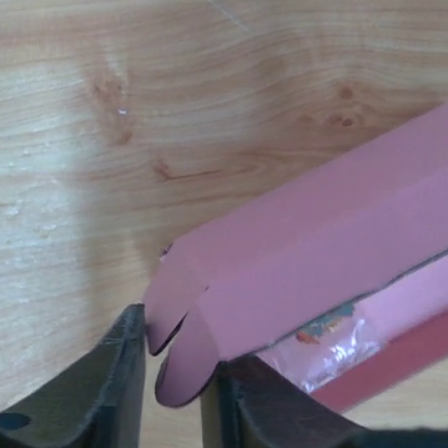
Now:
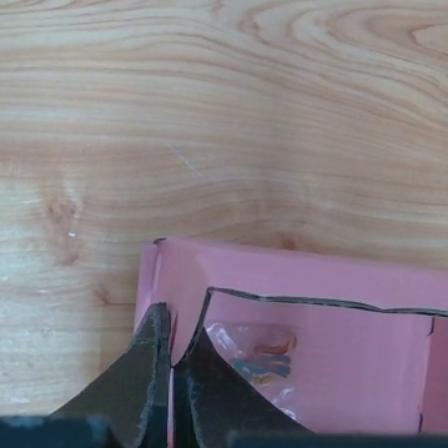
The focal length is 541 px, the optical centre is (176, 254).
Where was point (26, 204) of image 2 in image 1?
[71, 85]
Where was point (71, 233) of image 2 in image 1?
[122, 111]
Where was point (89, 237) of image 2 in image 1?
[140, 112]
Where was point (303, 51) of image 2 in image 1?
out of view
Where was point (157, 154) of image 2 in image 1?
[198, 11]
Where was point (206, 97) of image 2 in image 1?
out of view
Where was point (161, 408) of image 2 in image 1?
on the gripper
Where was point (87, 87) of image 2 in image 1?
out of view
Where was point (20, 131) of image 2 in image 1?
[50, 6]
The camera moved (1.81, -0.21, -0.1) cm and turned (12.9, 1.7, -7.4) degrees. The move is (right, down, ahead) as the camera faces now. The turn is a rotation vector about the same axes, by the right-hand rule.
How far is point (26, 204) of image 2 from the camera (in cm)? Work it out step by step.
Match in image 1: (71, 85)
Lens distortion: small
With the camera's turn undone = (71, 85) rotated by (-12.9, -1.7, 7.4) degrees = (74, 199)
Shift in x = 74 - 26 = 48 px
Pixels from centre = 74 - 176 = -102 px
Depth = (focal length · move right - pixels from centre · move ahead) / shift = (541 · 1.81 - (-102) · (-0.1)) / 48 = (979.21 - 10.2) / 48 = 969.01 / 48 = 20.2 cm
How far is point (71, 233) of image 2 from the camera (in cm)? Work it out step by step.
Match in image 1: (122, 111)
Lens distortion: small
With the camera's turn undone = (122, 111) rotated by (-12.9, -1.7, 7.4) degrees = (118, 229)
Shift in x = 118 - 71 = 47 px
Pixels from centre = 118 - 176 = -58 px
Depth = (focal length · move right - pixels from centre · move ahead) / shift = (541 · 1.81 - (-58) · (-0.1)) / 47 = (979.21 - 5.8) / 47 = 973.41 / 47 = 20.7 cm
